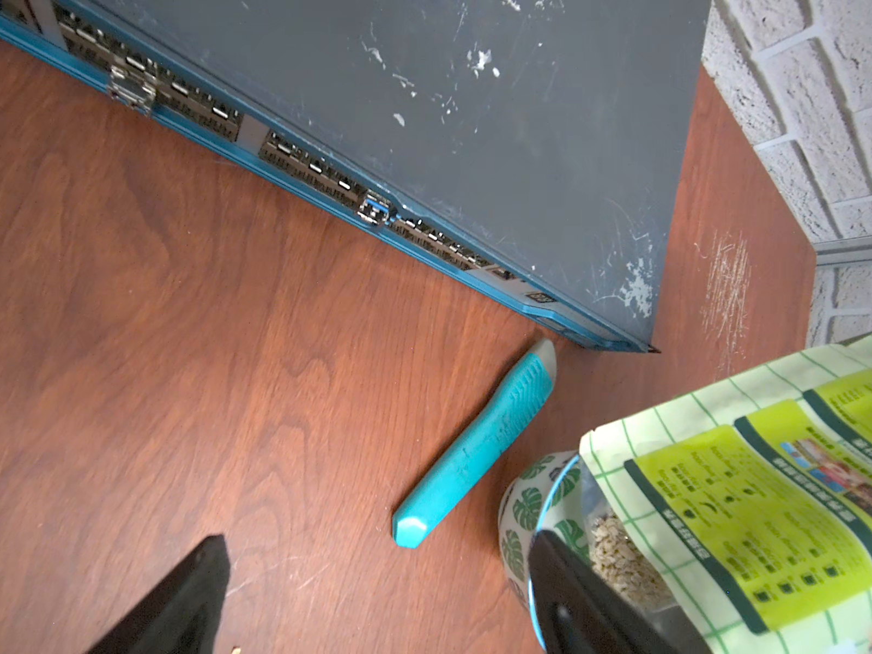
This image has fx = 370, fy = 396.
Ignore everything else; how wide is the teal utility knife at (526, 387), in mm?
Around 27 mm, I'd say.
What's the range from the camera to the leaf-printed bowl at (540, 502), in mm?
Maybe 201 mm.
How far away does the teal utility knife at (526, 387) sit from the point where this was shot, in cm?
Around 24 cm.
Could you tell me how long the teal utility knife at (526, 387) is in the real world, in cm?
Best guess, 15 cm.
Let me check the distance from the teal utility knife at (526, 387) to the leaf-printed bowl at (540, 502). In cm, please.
roughly 7 cm
